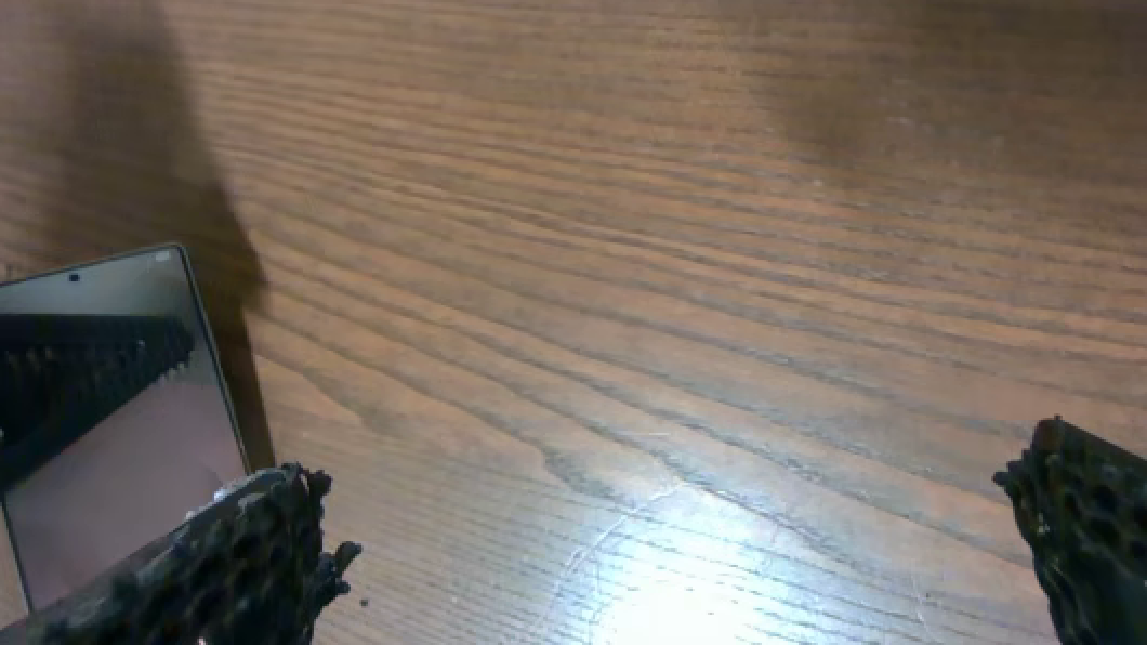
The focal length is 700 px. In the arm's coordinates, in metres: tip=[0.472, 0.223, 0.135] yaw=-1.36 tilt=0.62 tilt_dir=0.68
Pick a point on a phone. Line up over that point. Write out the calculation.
Phone: at (141, 470)
Where the gripper would land: (779, 409)
Offset right in the picture ≈ -0.252 m
Offset up in the picture ≈ -0.031 m
Picture right, in the arm's axes = (cos(yaw), sin(yaw)) = (cos(-1.36), sin(-1.36)) = (0.209, -0.978)
Picture up, in the arm's axes = (-sin(yaw), cos(yaw)) = (0.978, 0.209)
Move = offset right · picture right + offset up · picture up = -0.252 · (0.209, -0.978) + (-0.031) · (0.978, 0.209) = (-0.083, 0.240) m
Target = tip + move = (0.472, 0.223) + (-0.083, 0.240) = (0.389, 0.463) m
Distance to move = √((-0.083)² + 0.240²) = 0.254 m
Lined up to begin with (within 0.02 m)? 0.254 ≥ 0.02, so no
